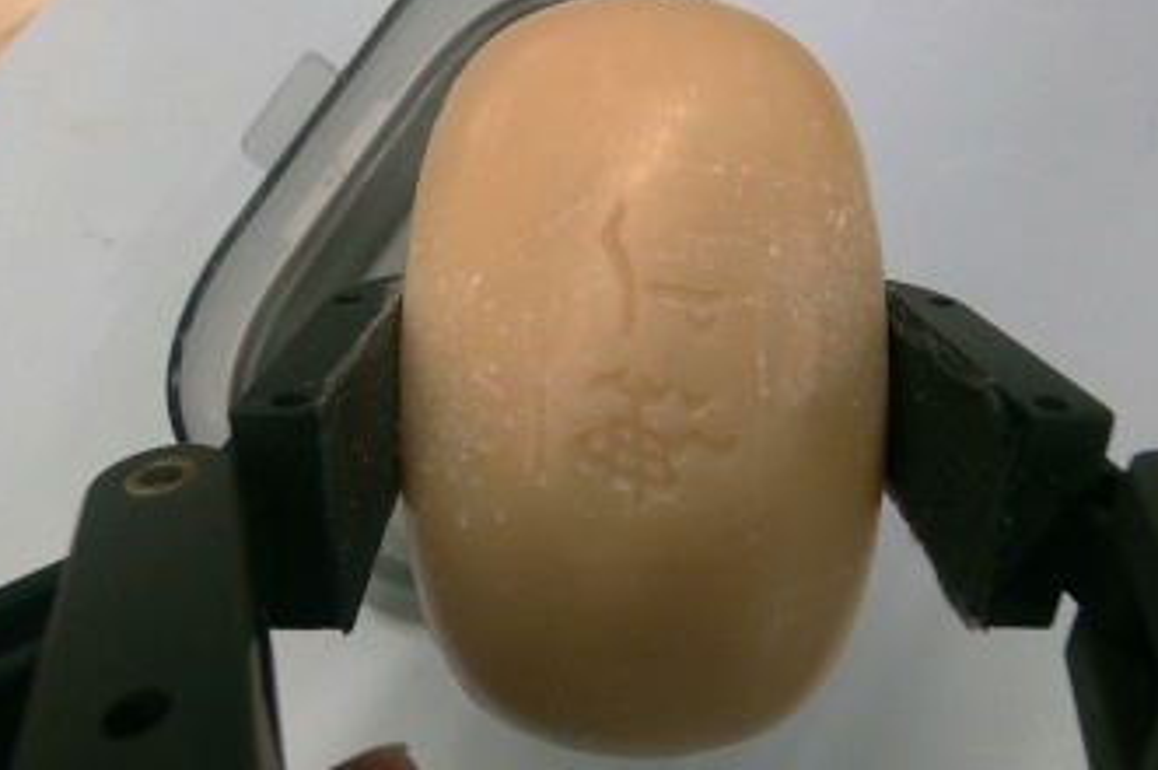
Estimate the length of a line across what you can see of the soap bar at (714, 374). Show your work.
True span ≈ 5.7 cm
Edge pixels: (404, 374), (883, 374)
Span in the image = 883 − 404 = 479 px
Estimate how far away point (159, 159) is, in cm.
19.1
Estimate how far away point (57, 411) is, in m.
0.183
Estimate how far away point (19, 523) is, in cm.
17.9
